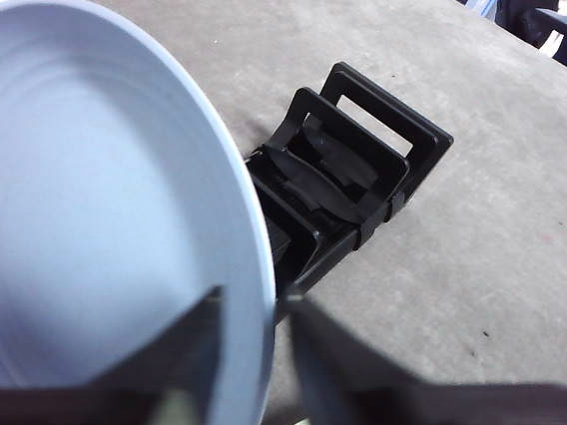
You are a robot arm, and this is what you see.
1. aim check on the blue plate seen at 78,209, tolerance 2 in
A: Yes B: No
B
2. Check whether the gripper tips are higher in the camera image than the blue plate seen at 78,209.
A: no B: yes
A
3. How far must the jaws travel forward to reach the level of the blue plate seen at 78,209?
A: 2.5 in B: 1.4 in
A
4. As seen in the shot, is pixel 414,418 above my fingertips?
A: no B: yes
A
